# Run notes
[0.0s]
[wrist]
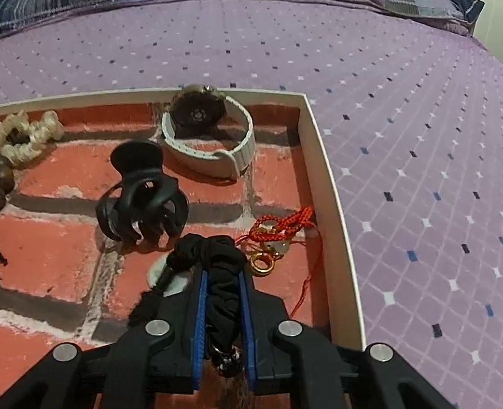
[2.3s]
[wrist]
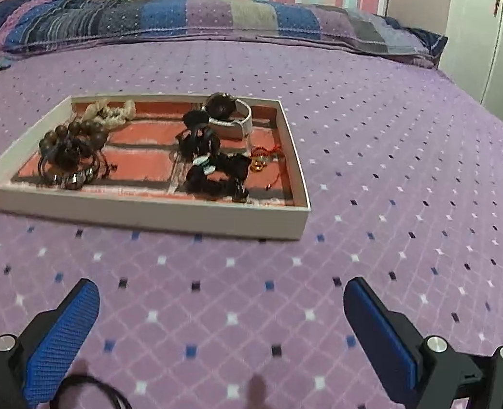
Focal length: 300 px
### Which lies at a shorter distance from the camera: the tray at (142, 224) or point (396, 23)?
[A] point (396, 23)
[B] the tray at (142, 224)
B

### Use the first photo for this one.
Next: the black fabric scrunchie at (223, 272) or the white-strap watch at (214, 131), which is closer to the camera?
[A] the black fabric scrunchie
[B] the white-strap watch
A

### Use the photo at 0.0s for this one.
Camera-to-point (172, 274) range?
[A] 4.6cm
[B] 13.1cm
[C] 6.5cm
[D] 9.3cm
B

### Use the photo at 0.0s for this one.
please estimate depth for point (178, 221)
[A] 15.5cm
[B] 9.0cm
A

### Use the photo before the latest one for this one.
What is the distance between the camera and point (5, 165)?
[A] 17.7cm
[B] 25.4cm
A

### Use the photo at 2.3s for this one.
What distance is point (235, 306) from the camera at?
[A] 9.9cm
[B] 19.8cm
B

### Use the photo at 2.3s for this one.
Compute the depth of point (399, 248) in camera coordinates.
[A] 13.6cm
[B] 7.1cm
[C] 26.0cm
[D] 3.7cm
C

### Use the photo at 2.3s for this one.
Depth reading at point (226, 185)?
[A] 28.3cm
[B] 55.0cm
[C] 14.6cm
A

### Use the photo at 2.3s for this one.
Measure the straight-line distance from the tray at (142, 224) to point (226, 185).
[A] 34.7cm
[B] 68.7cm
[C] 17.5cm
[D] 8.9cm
D

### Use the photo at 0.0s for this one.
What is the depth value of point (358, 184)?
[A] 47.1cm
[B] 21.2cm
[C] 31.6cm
B

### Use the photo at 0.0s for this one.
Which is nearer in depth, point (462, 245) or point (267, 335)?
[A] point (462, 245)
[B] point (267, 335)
B

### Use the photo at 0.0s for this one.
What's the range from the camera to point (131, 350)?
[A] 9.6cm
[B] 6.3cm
B

